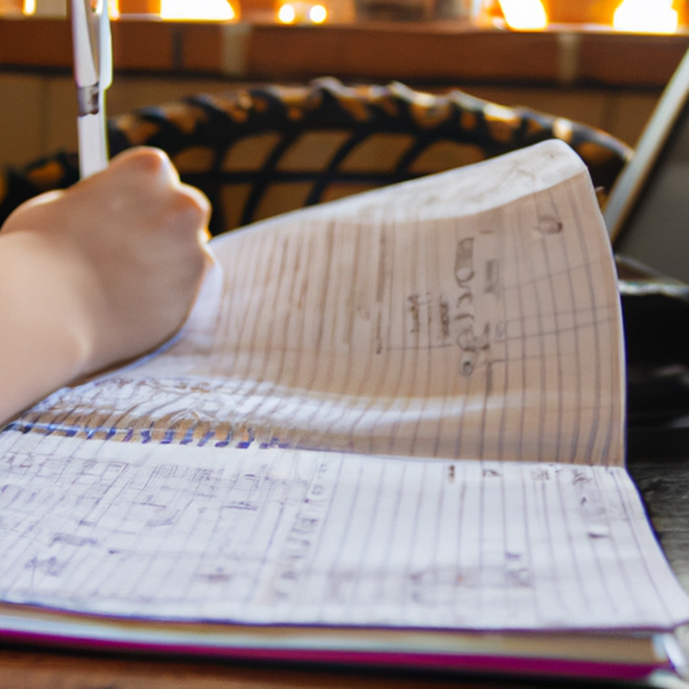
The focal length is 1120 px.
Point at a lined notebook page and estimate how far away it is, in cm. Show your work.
Pixel: (396, 330)
Endpoints: (14, 427), (611, 287)
Size in pixels = sqrt((611 - 14)^2 + (427 - 287)^2) = 613 px
Real size: about 20.9 cm
Depth = focal length * real size / size in pixels = 1120 * 20.9 / 613 = 38.2 cm
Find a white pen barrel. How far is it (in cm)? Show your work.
Pixel: (92, 144)
Endpoints: (92, 174), (93, 115)
Size in pixels = sqrt((93 - 92)^2 + (174 - 115)^2) = 59 px
Real size: about 2.4 cm
Depth = focal length * real size / size in pixels = 1120 * 2.4 / 59 = 45.6 cm
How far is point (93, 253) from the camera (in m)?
0.408
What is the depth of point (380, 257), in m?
0.419
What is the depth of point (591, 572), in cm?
27.8
